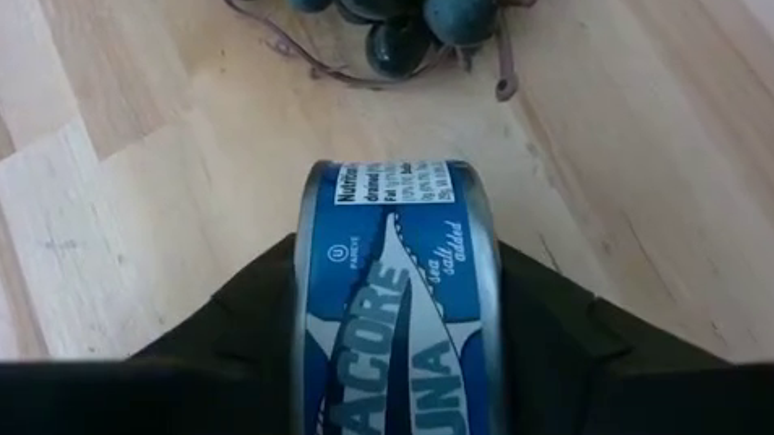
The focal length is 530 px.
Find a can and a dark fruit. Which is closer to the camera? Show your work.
Can: at (396, 356), depth ~ 7.5 cm
Dark fruit: at (461, 7), depth ~ 12.8 cm
Depths: 7.5 < 12.8
Closer: can
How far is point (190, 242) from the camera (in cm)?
17.7
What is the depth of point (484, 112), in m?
0.162
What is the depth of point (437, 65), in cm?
16.7
